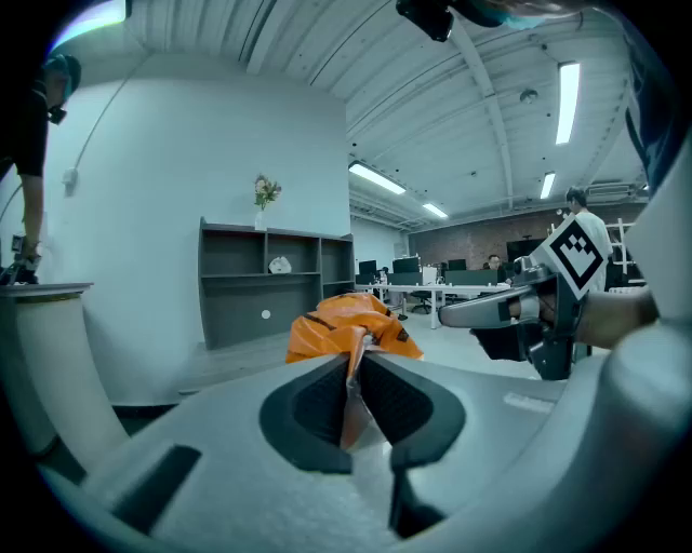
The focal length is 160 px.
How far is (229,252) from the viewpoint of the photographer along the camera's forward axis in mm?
759

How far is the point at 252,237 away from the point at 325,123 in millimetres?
1284

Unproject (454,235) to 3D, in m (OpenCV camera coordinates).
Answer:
(3.593, -1.306, 4.890)

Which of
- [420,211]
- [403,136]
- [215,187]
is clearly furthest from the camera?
[420,211]

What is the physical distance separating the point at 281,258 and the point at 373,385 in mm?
802

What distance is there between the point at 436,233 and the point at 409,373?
6228 millimetres

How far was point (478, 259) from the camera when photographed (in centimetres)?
440.5

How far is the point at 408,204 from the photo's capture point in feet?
13.701

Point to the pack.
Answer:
(351, 325)

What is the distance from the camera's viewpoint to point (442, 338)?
83.22 inches

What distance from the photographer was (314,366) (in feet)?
0.276

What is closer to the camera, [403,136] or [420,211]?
[403,136]

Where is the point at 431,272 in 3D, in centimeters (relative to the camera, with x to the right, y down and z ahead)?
(153.8, -3.2, 281.7)

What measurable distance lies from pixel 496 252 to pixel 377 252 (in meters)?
3.787

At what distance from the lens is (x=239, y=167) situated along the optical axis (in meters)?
0.781

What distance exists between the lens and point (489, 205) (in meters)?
3.758

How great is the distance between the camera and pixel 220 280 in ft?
2.346
